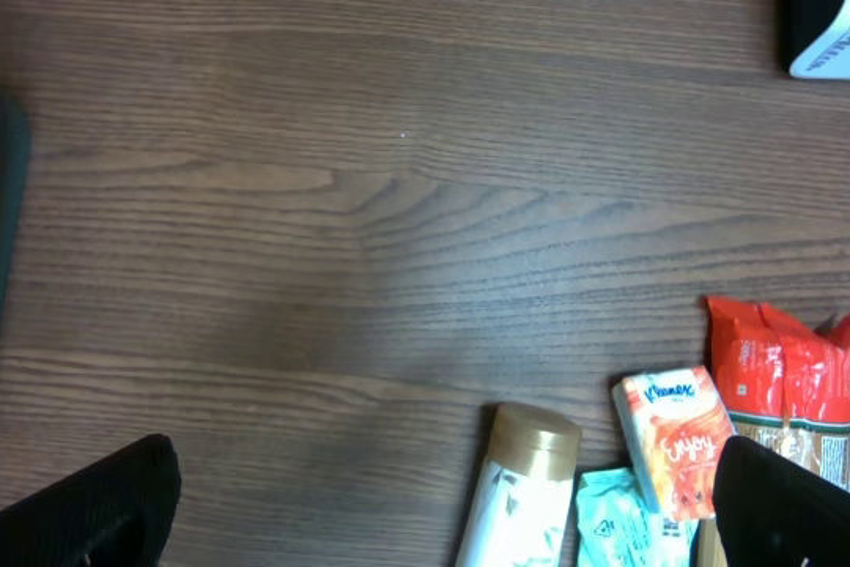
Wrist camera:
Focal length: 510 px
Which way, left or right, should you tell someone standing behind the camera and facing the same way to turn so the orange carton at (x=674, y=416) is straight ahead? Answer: Right.
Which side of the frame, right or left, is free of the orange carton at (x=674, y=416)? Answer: Left.
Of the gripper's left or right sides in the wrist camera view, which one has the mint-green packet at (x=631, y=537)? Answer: Right.
